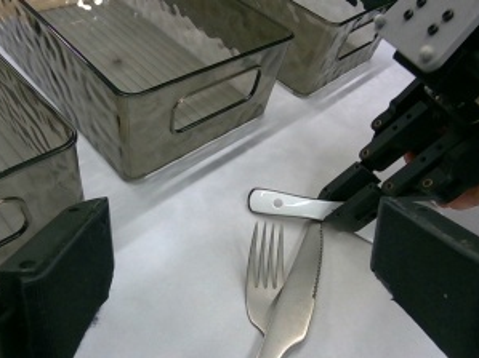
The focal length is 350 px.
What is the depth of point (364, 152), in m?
0.241
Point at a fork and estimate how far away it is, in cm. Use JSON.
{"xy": [265, 275], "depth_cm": 21.9}
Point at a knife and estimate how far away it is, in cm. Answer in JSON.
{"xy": [292, 309], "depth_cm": 20.2}
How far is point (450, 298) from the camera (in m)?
0.072
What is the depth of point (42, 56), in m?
0.247
